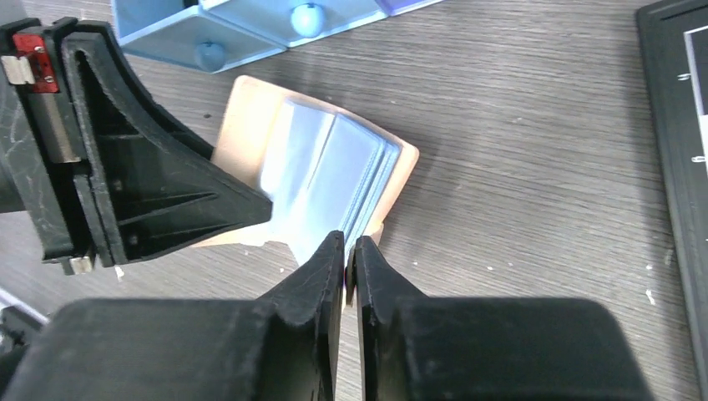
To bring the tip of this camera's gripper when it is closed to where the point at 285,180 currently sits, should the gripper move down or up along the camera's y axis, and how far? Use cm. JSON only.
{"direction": "up", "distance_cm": 2.9}

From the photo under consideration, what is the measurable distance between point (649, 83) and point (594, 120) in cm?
2.9

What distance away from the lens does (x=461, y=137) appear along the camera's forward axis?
21.1 centimetres

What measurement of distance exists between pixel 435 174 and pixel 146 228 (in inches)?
6.36

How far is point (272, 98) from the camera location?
19.2cm

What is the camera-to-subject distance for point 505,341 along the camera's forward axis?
3.2cm

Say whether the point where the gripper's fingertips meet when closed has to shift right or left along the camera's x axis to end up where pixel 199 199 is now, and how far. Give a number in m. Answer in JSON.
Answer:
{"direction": "left", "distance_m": 0.077}

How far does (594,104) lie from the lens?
0.18 m

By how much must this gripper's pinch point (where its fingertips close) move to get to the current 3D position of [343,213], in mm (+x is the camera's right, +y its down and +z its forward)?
(-4, -11, 43)

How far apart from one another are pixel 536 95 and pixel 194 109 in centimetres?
24.9

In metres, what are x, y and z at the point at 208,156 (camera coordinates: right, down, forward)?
(-0.083, -0.025, 0.201)

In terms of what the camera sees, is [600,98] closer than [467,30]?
Yes

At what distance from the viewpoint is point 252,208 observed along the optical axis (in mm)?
202

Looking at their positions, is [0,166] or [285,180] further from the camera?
[285,180]

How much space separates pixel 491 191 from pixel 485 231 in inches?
0.94

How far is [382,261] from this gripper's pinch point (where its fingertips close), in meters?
0.04

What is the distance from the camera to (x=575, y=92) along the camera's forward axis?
0.609 feet

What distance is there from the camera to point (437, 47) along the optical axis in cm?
21.1

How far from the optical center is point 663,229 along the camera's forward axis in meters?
0.18

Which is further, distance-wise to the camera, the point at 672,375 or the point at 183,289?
the point at 183,289

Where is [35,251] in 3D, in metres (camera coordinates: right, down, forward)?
(-0.375, 0.059, 0.418)

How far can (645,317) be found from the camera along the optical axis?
18.4 centimetres

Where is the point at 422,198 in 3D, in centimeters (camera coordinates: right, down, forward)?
(4.1, -0.2, 22.5)

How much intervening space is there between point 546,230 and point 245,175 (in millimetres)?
170

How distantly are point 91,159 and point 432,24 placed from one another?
0.616 ft

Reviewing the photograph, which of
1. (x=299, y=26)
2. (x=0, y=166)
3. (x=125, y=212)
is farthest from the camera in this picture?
(x=299, y=26)

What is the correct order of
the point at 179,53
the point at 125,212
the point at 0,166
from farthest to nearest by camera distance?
the point at 179,53 → the point at 125,212 → the point at 0,166
